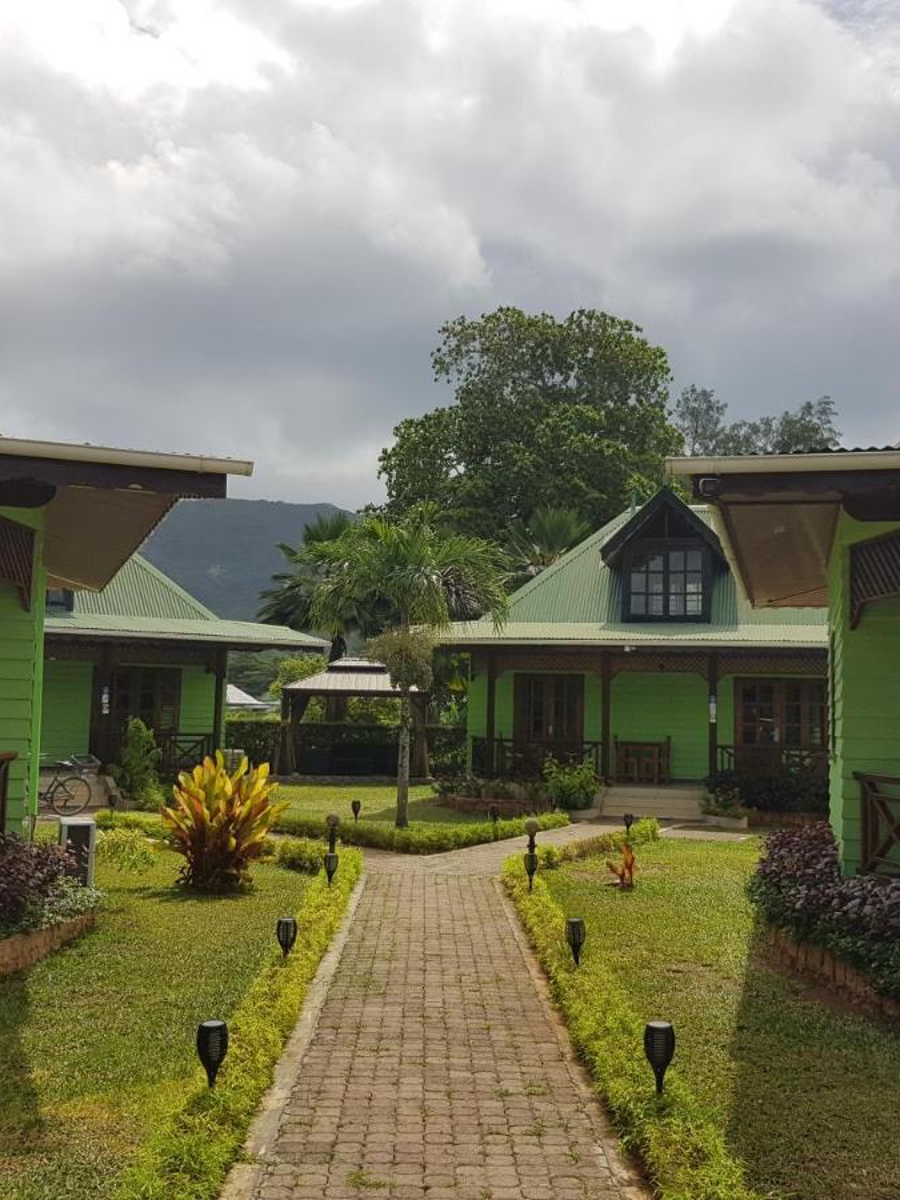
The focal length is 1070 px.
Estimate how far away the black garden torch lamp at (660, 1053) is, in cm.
490.6
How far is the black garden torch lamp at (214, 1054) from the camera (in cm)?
489.5
